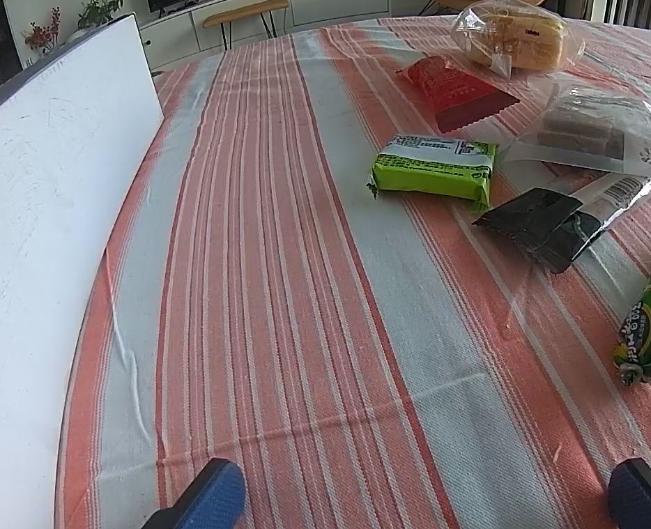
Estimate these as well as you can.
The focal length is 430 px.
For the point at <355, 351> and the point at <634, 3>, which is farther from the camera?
the point at <634, 3>

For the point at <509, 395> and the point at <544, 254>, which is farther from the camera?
the point at <544, 254>

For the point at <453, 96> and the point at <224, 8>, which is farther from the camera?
the point at <224, 8>

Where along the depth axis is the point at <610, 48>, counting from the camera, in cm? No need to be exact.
approx. 38 centimeters

